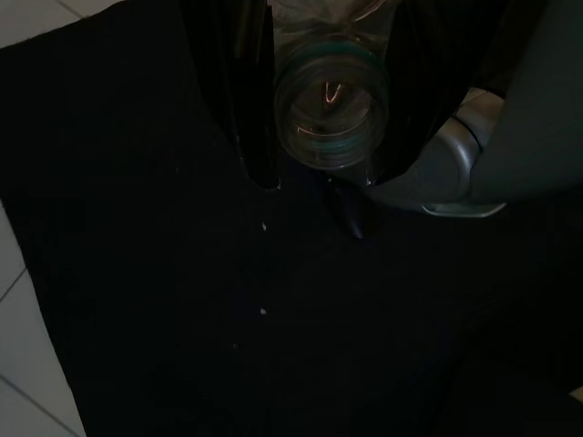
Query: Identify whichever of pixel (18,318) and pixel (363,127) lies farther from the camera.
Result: pixel (18,318)
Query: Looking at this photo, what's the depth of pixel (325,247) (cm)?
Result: 64.5
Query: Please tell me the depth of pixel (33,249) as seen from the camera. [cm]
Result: 61.5
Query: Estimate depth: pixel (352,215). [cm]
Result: 65.3
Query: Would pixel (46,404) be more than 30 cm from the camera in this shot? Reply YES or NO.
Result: YES.
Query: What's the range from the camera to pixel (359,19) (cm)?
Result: 7.9
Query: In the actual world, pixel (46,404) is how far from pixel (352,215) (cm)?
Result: 58.7
